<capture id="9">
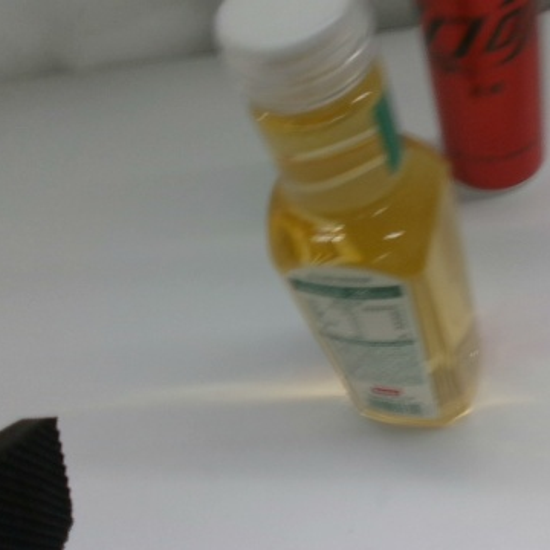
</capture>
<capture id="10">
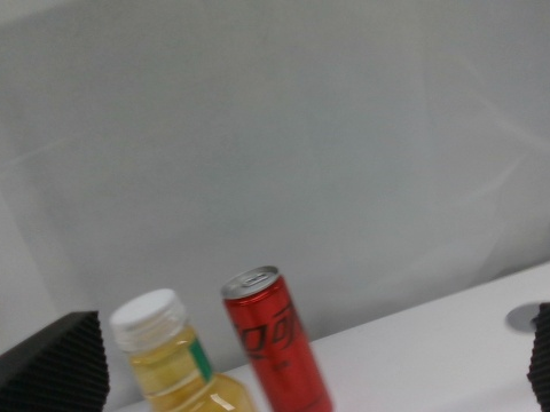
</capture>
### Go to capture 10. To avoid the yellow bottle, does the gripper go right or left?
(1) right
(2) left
1

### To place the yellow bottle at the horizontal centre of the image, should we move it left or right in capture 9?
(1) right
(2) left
2

